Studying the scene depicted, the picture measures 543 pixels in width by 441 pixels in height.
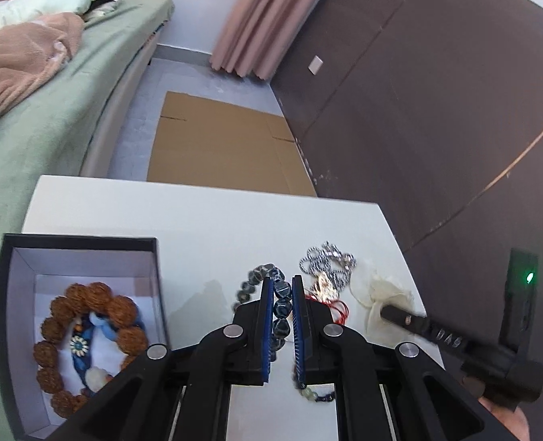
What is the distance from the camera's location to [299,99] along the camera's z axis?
1244mm

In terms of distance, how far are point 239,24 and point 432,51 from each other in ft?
3.380

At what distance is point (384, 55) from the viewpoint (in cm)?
73.2

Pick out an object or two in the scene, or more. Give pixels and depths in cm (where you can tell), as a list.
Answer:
- dark blue bead bracelet (281,305)
- white table (208,221): 22.3 cm
- open black box (78,245): 11.0 cm
- brown bead bracelet (91,297)
- silver chain (326,261)
- dark wardrobe (440,104): 56.0 cm

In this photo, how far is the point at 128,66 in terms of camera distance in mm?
600

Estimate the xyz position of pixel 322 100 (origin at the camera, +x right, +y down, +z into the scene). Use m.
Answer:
(0.241, -0.580, 1.071)

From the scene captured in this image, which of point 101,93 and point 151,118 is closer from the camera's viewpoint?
point 101,93

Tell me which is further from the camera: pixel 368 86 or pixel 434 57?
pixel 368 86

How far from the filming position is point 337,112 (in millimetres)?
980

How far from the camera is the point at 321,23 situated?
1072mm

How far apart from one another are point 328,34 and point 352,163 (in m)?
0.783

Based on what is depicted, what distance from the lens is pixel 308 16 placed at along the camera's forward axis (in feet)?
3.857

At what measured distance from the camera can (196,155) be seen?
89.9 centimetres

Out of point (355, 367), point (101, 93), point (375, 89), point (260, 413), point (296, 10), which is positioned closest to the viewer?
point (355, 367)

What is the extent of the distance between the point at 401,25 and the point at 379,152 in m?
0.564

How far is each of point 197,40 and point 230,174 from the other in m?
1.071

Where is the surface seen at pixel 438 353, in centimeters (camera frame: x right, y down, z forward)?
(22.4, 18.1, 24.2)

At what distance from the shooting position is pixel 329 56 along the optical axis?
102.6 centimetres
